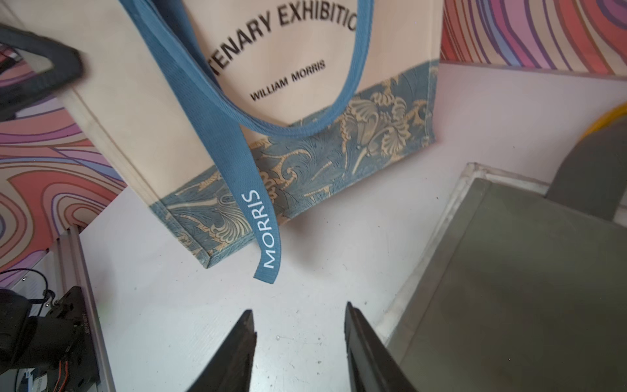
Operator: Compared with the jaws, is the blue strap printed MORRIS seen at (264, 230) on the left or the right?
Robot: left
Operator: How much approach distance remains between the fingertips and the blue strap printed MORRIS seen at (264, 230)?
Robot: 134 millimeters
